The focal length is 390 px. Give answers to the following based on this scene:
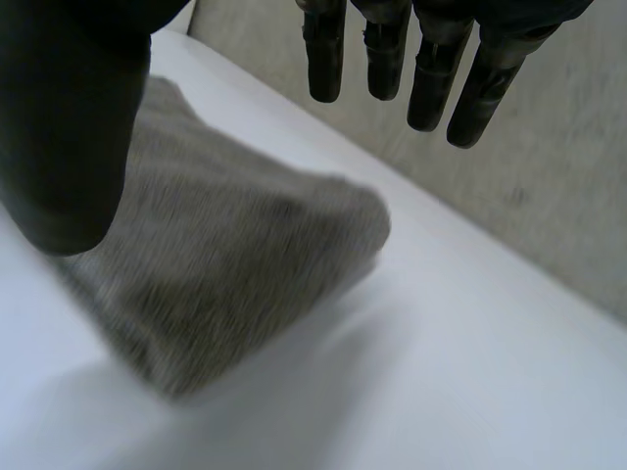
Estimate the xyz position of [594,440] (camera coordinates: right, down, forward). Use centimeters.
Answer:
(23.1, 16.9, 31.1)

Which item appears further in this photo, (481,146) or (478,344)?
(481,146)

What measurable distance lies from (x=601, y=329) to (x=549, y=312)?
8.8 cm

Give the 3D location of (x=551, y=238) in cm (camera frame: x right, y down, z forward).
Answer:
(35.0, 1.0, 55.6)

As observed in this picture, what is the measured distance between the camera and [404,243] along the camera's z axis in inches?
17.46

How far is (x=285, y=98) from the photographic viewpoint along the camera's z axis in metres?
0.771

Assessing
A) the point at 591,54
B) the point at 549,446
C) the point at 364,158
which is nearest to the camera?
the point at 549,446

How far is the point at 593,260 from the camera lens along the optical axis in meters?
0.531

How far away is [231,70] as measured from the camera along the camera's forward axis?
765 mm

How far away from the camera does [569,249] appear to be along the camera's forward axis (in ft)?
1.788

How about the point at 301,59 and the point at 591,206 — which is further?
the point at 301,59

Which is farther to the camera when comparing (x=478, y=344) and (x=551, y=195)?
(x=551, y=195)

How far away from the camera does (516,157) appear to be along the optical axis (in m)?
0.564

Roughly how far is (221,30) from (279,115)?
1.110 ft

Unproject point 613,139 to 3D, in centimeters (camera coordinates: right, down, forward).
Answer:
(39.6, -12.1, 49.9)

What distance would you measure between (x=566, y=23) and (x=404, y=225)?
34.9 cm

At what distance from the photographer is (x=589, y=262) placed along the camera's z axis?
53.5 centimetres

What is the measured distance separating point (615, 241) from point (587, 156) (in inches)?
4.76

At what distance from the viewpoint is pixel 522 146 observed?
1.830 ft

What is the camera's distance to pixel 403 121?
0.651 metres

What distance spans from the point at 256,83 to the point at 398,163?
33.1 centimetres

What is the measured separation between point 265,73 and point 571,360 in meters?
0.709

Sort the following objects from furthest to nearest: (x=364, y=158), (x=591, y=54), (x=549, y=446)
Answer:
(x=364, y=158) > (x=591, y=54) > (x=549, y=446)
